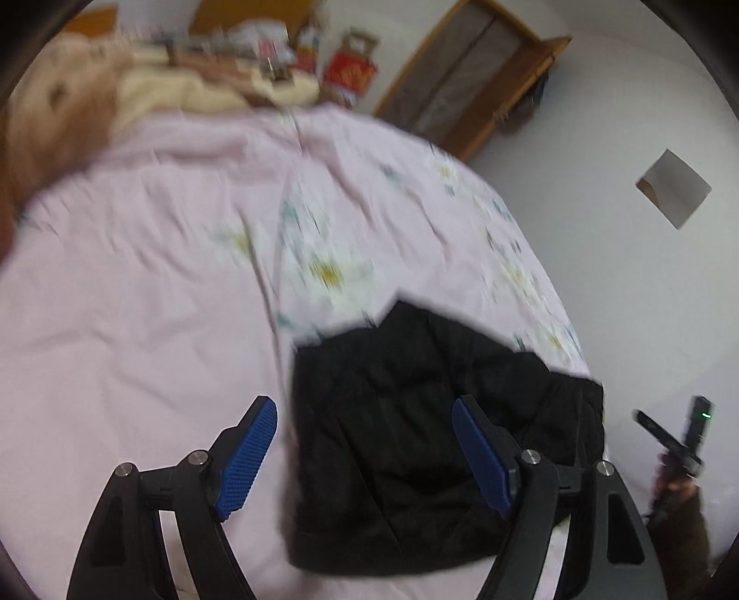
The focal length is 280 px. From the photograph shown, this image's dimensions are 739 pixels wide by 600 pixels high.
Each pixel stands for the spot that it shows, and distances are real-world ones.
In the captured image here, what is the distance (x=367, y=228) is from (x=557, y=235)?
4.987 feet

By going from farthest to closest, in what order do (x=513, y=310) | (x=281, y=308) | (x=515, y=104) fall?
(x=515, y=104)
(x=513, y=310)
(x=281, y=308)

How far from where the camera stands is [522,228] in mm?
1664

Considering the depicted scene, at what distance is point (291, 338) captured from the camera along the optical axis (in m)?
0.292

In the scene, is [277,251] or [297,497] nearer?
[297,497]

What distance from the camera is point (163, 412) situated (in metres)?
0.191

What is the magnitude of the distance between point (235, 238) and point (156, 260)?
10.6 cm

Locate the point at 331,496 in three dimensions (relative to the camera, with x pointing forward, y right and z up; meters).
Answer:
(0.189, -0.027, -0.134)

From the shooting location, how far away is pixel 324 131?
571 millimetres

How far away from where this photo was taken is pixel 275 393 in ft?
0.837

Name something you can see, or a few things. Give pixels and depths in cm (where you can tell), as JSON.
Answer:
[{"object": "pink floral bedspread", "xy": [139, 300], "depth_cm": 22.3}, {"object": "black garment", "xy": [416, 439]}]

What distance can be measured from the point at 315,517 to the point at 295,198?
41.3 centimetres

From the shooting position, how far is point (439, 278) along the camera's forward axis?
1.675 ft

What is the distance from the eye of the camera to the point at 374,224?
494 mm

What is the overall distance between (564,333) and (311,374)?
0.675 metres

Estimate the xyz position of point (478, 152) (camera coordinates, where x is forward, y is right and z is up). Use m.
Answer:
(2.186, 1.055, 1.600)

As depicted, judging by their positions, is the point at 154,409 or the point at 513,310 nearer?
the point at 154,409

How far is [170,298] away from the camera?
24.4 centimetres
